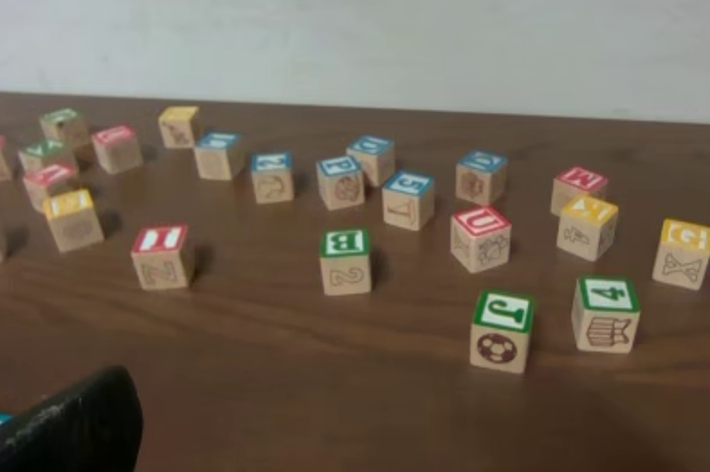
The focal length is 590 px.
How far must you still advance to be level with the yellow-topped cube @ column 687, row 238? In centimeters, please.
25.5
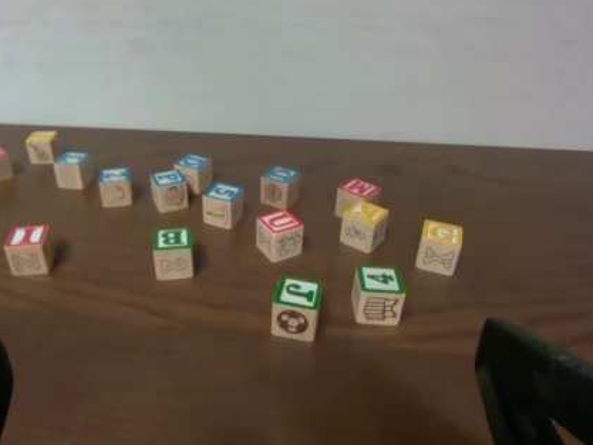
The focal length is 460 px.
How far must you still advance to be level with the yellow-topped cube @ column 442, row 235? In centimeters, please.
25.5
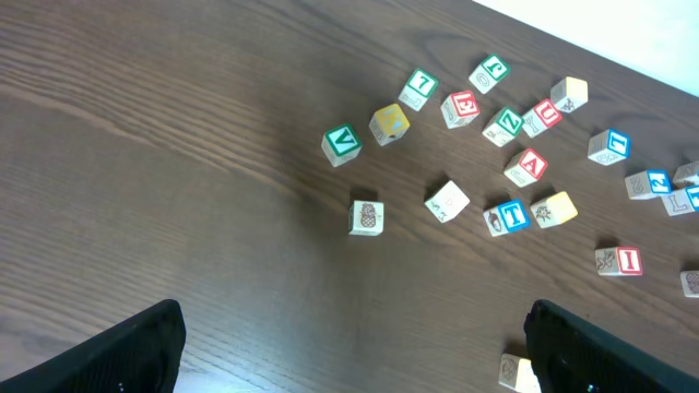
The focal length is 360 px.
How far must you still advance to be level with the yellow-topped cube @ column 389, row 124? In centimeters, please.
30.7
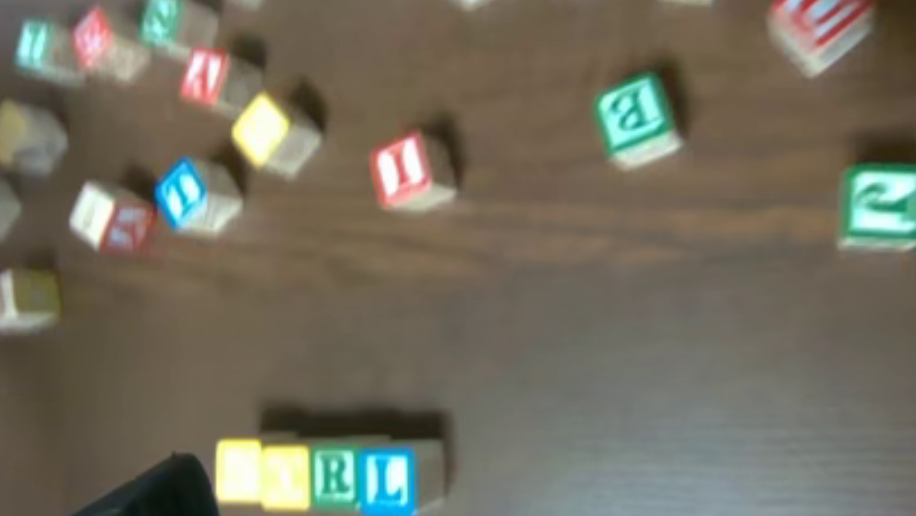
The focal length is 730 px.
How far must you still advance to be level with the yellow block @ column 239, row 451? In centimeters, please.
22.6
